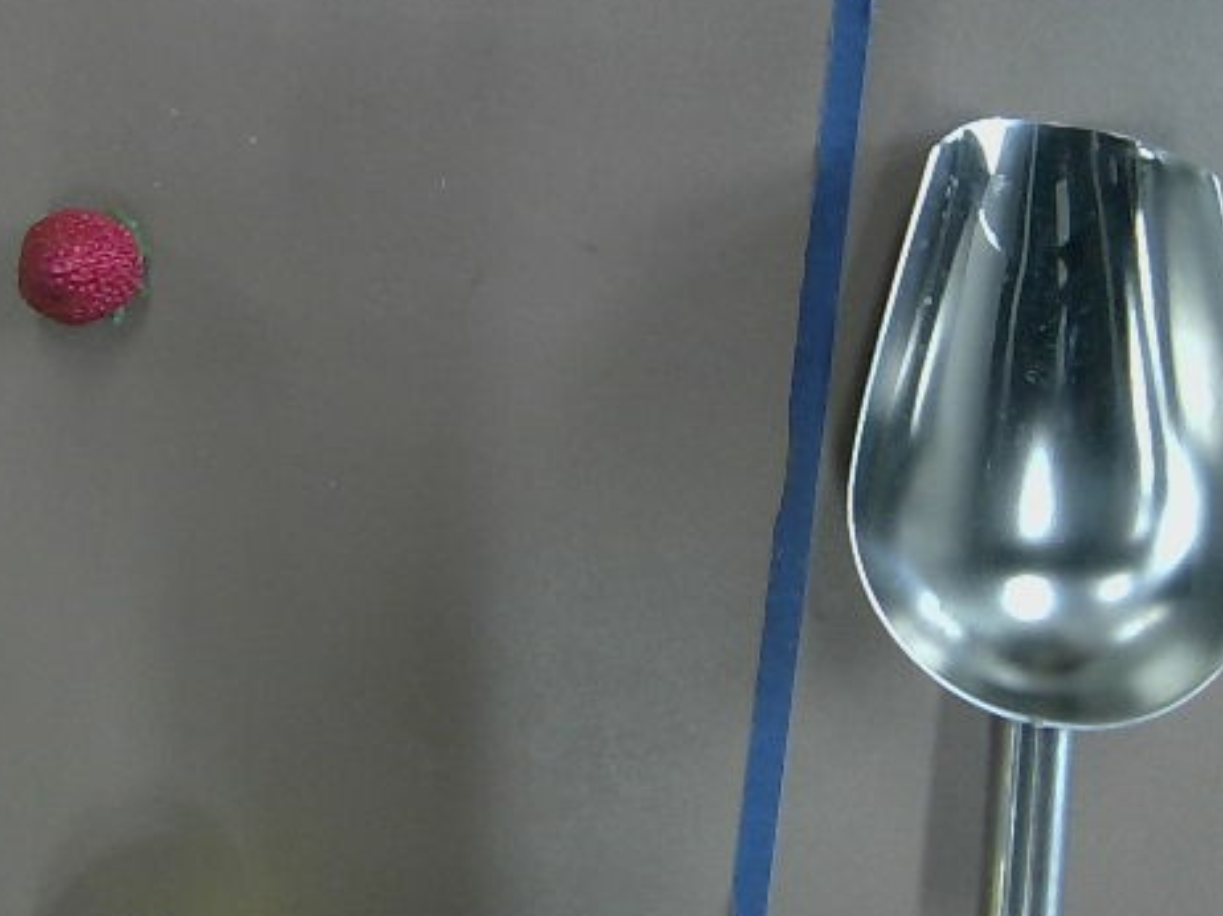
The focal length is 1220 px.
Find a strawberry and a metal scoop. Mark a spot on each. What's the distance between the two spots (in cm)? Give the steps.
Strawberry: pixel (80, 260), depth ≈ 32.1 cm
Metal scoop: pixel (1062, 512), depth ≈ 30.4 cm
Difference in the image plane ≈ 25.7 cm
Depth difference = 32.1 − 30.4 = 1.7 cm
Total distance = √(difference in the image plane² + depth difference²) = √(25.7² + 1.7²) = 25.8 cm
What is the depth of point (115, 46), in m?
0.34
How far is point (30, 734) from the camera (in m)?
0.35
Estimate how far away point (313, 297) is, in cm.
33.8
